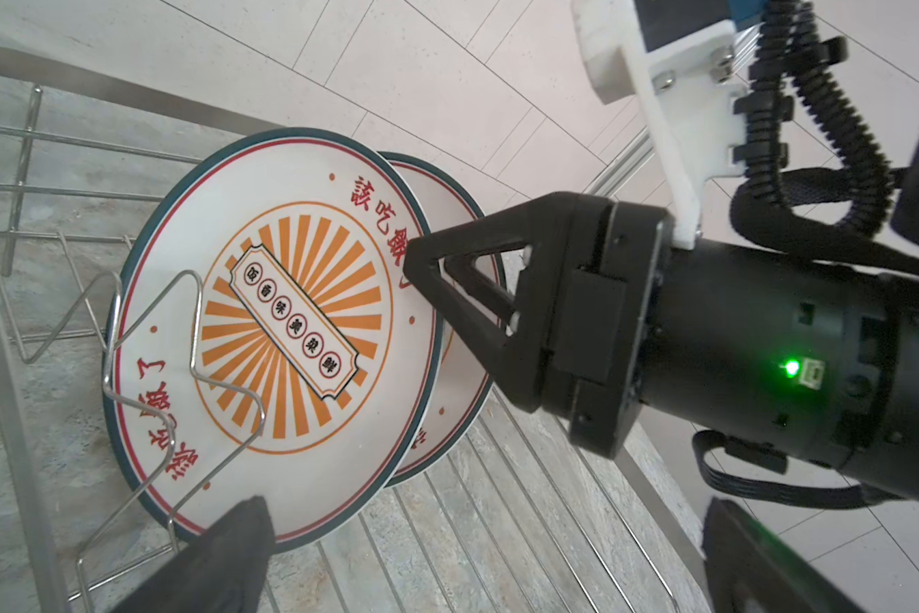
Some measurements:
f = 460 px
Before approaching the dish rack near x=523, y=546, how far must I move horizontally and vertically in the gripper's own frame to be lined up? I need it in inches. right 1.4 inches, down 10.6 inches
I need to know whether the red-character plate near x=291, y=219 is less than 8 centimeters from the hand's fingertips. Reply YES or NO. NO
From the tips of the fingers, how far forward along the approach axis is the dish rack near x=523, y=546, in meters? 0.173 meters
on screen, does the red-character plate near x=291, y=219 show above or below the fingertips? above
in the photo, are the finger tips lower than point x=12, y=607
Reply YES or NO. NO
